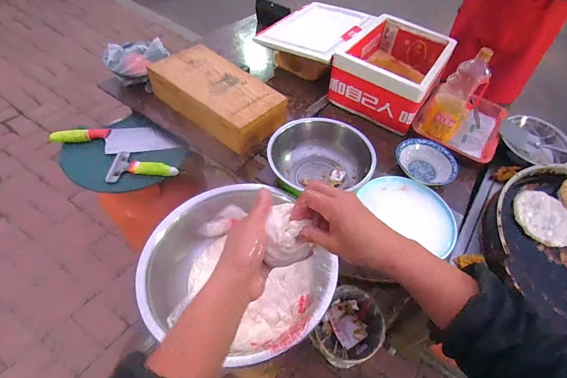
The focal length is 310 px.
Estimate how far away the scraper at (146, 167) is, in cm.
82.4
